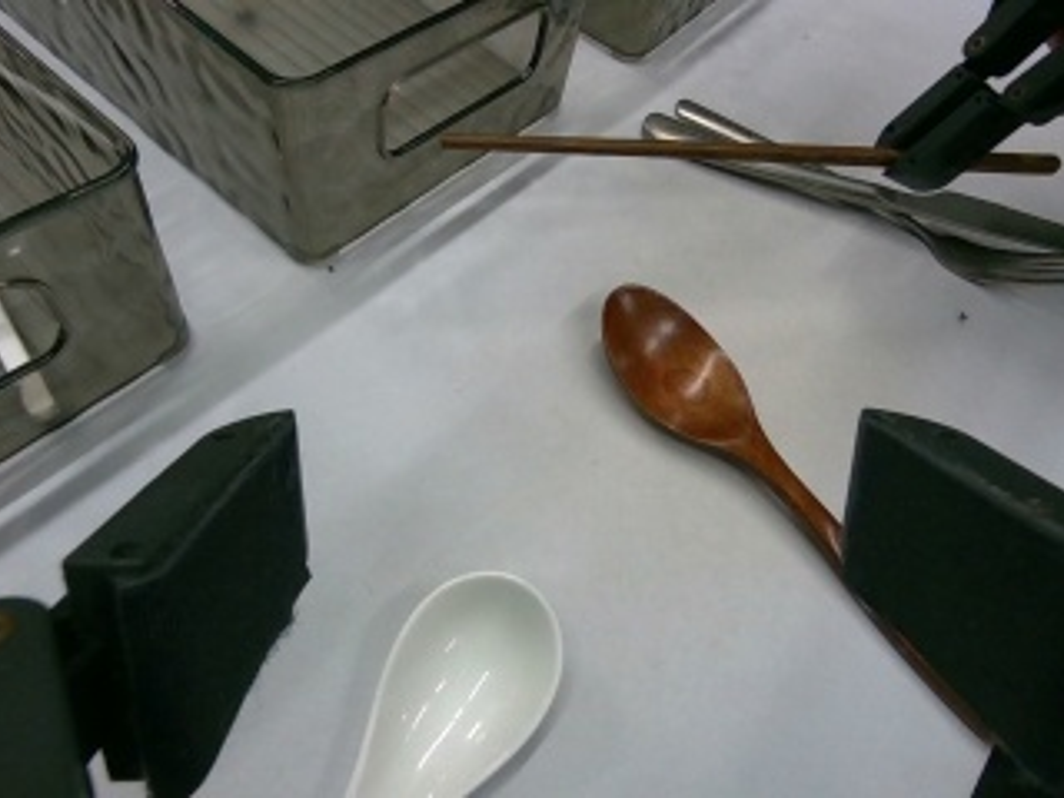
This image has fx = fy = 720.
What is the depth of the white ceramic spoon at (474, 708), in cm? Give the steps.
Physical size ≈ 4.1 cm
Endpoints: (384, 663), (530, 736)
Apparent size = √((530 − 384)² + (736 − 663)²) = 163 px
Distance = focal length × physical size ÷ apparent size = 720 × 4.1 ÷ 163 = 18.1 cm
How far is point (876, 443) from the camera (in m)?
0.090
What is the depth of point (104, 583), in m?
0.062
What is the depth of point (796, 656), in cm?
21.6
